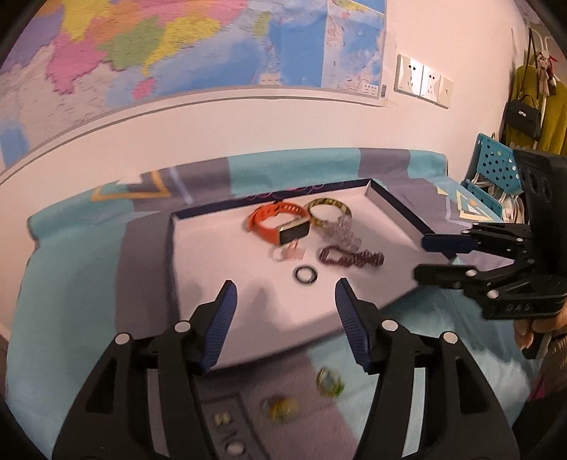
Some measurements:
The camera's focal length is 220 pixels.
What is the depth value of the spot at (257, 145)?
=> 0.335 metres
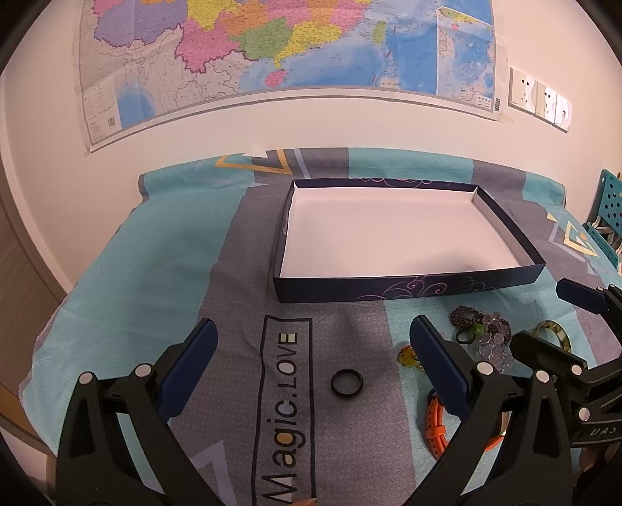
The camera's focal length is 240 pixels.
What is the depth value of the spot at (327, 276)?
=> 0.225 metres
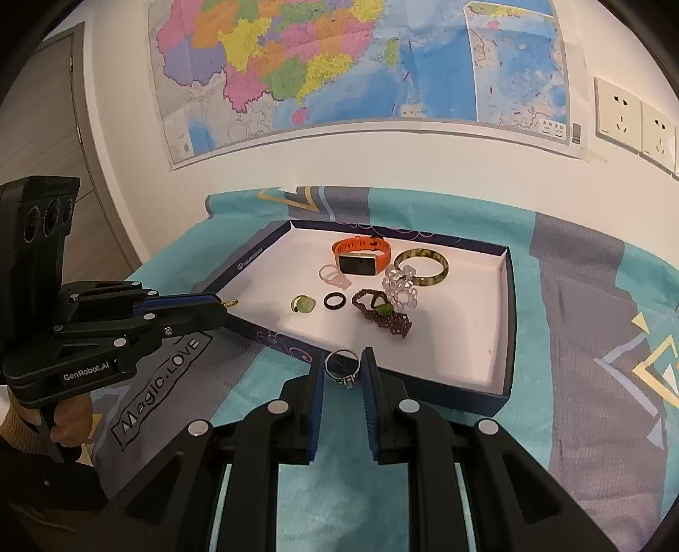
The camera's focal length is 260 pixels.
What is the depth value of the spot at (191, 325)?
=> 0.131 metres
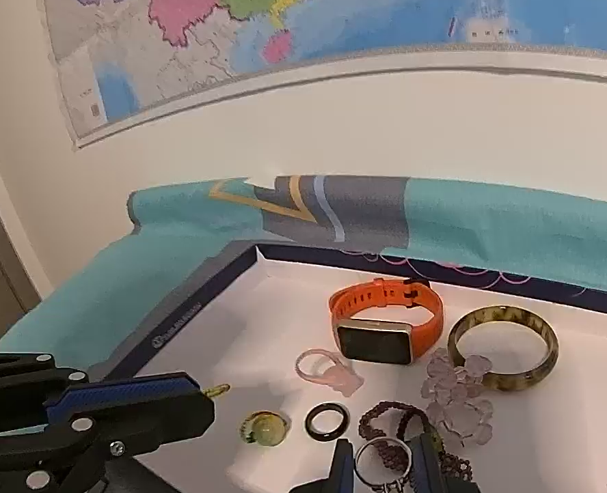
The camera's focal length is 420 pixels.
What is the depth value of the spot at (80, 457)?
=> 0.096 metres
